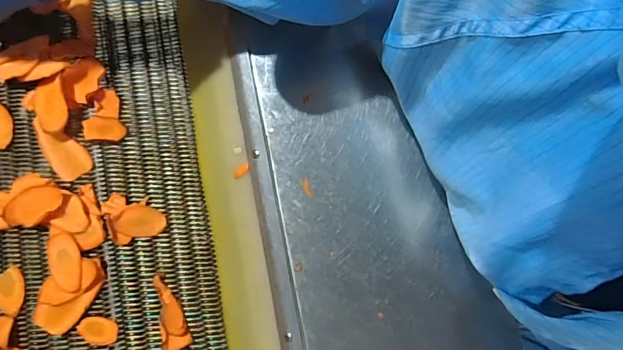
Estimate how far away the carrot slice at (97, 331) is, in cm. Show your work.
Opposite edges: (76, 331), (118, 331)
Real size ≈ 4.1 cm
Size in pixels = 118 − 76 = 42 px
Focal length ≈ 400 px
Distance = focal length × real size ÷ size in pixels = 400 × 4.1 ÷ 42 = 39.0 cm
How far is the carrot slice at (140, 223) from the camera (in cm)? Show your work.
Opposite edges: (114, 221), (166, 221)
Real size ≈ 5.4 cm
Size in pixels = 166 − 114 = 52 px
Distance = focal length × real size ÷ size in pixels = 400 × 5.4 ÷ 52 = 41.5 cm
